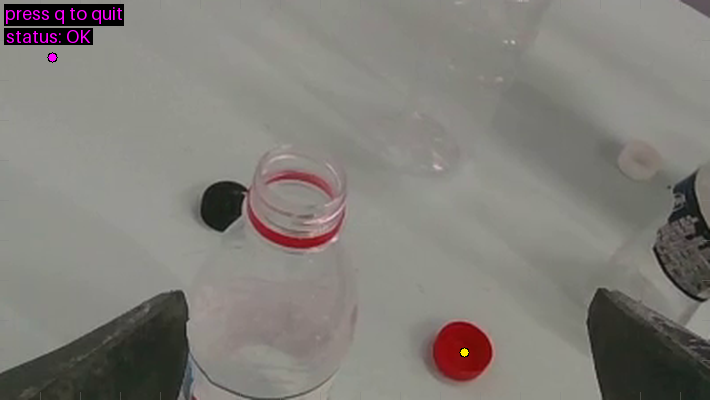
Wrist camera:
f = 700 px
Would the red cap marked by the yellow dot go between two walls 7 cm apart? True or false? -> true
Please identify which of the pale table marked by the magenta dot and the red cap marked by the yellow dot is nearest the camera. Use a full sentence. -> Looking at the pale table marked by the magenta dot and the red cap marked by the yellow dot, what sits nearer the lens is the red cap.
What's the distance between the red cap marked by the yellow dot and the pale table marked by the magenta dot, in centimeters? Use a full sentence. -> Going straight from the red cap marked by the yellow dot to the pale table marked by the magenta dot covers 32.5 cm.
